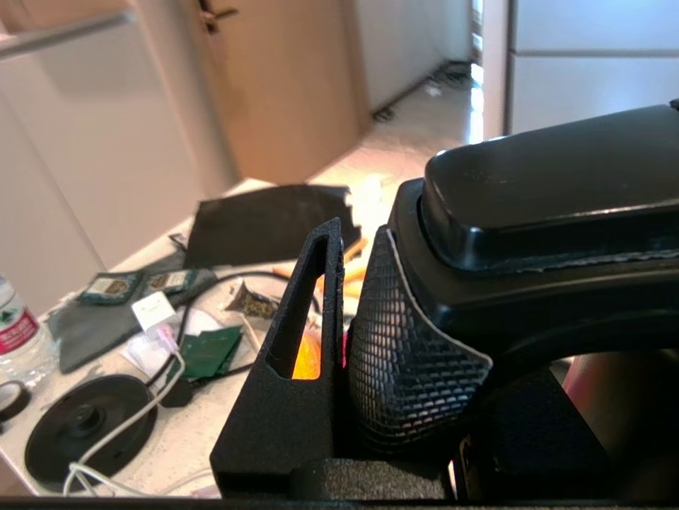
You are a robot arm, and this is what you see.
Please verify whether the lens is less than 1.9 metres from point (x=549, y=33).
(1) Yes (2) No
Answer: (1)
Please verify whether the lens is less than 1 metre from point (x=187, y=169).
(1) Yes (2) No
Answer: (2)
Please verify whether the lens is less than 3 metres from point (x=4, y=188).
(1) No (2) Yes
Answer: (2)
